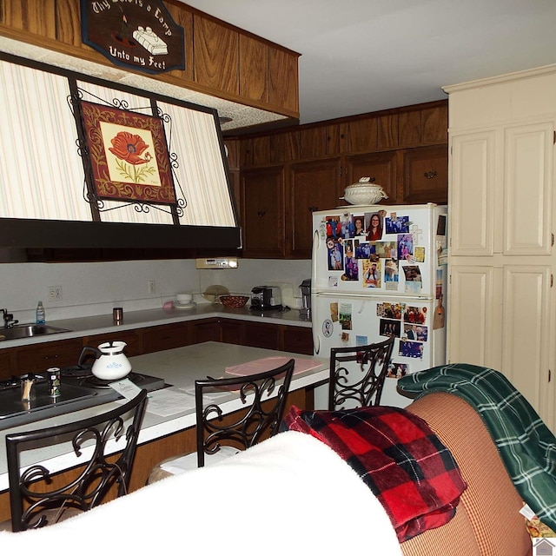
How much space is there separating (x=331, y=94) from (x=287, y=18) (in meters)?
1.24

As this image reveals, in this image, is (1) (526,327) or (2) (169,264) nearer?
(1) (526,327)

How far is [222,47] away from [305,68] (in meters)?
0.75

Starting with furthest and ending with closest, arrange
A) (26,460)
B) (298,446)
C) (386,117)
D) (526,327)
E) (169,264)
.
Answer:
(169,264) > (386,117) > (526,327) > (26,460) > (298,446)

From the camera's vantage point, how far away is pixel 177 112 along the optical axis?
2336mm

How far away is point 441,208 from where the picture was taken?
11.4 feet

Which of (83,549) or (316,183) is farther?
(316,183)

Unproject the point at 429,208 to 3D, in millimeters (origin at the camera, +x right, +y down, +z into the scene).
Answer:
(934, -431, 3344)

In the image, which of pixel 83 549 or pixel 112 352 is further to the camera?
pixel 112 352

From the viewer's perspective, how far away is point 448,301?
3.52 m

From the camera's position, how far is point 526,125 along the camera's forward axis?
3.19 metres

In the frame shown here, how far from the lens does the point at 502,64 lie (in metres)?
3.01

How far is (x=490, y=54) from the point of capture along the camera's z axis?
2.82 metres

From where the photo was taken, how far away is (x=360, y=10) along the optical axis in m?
2.25

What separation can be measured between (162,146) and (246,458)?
1.46 meters

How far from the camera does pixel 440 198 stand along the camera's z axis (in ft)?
12.2

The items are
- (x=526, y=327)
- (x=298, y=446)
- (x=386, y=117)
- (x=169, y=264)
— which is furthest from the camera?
(x=169, y=264)

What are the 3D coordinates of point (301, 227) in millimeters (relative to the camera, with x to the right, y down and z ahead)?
(191, -421, 4496)

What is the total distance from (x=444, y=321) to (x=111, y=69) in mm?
2542

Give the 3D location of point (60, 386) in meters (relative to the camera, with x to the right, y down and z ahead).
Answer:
(-0.85, 0.42, 2.13)

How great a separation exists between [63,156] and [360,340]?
7.60 feet

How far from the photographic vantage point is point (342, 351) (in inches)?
93.7

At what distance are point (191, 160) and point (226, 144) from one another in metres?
2.60
